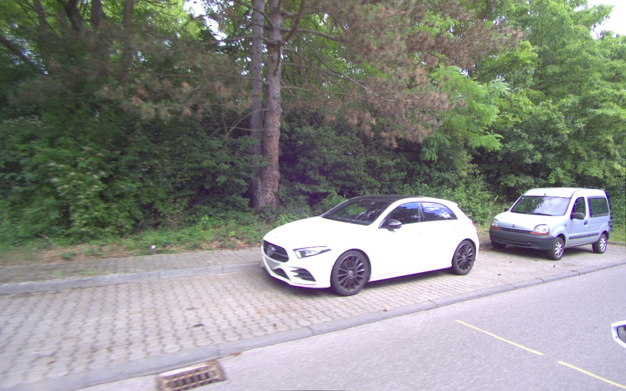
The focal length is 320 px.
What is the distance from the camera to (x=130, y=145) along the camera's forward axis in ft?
22.8

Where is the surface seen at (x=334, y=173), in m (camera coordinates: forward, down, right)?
(10.37, -0.76, 0.60)

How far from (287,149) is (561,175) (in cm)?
1139

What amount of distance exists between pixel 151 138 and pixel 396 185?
8.45m

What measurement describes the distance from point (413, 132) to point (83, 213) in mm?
7562

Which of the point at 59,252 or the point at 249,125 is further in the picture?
the point at 249,125

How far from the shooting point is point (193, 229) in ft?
24.1

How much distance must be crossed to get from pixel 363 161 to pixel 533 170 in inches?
344

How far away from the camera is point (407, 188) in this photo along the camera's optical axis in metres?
11.8

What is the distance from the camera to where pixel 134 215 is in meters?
7.24

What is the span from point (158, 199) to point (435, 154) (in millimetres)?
9308

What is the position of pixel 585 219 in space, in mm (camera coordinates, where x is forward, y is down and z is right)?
(8845, 567, 7438)

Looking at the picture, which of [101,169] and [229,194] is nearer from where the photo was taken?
[101,169]

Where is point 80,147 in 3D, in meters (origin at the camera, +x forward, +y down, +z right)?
(6.43, -0.96, -4.71)

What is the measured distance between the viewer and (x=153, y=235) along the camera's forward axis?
6.52 m

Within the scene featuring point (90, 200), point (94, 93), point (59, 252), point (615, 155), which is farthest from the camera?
point (615, 155)

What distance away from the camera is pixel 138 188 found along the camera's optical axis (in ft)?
24.0

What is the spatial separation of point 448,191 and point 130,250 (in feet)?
37.1

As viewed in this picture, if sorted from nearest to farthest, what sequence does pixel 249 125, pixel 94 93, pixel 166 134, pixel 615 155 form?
1. pixel 94 93
2. pixel 166 134
3. pixel 249 125
4. pixel 615 155

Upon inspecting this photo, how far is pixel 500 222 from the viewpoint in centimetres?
860

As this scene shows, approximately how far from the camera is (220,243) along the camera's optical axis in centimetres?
699

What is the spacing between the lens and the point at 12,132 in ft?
20.3

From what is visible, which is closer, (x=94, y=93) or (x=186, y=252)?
(x=94, y=93)
